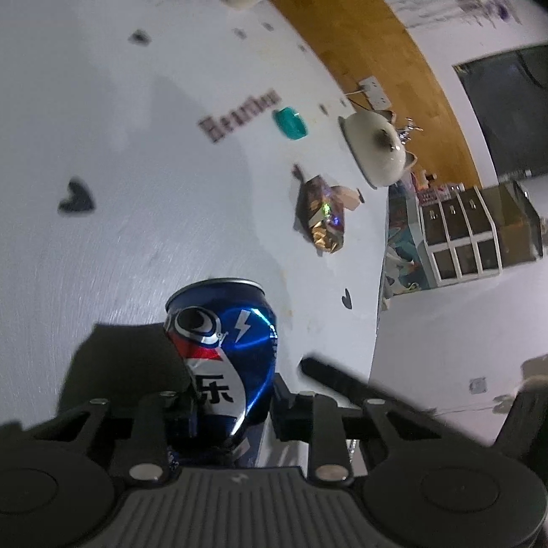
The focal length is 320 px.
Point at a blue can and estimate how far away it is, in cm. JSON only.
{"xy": [221, 324], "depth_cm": 11.7}
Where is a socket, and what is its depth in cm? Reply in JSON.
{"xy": [374, 92], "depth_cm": 108.8}
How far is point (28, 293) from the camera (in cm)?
13.9
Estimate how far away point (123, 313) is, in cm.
17.8
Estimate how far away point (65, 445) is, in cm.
6.6
